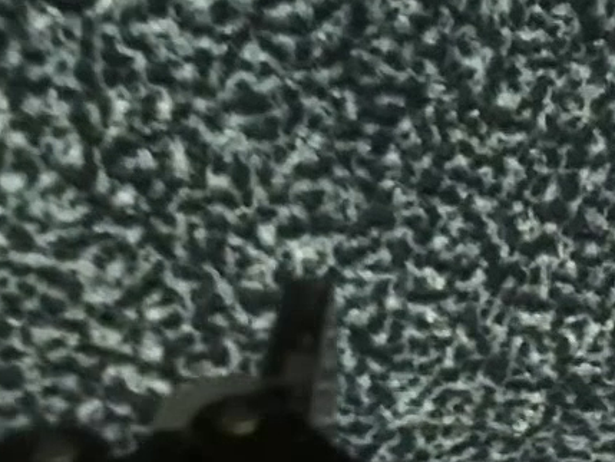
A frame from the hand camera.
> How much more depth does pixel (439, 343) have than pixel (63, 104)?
about 6.1 centimeters
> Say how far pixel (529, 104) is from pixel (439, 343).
about 10.0 centimeters
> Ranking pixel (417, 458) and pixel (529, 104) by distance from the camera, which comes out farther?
pixel (417, 458)
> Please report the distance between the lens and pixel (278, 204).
about 37.7 centimeters
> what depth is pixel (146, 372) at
about 39.6 centimeters
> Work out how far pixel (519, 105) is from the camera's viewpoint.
about 37.6 centimeters
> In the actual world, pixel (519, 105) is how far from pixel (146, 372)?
about 16.8 centimeters
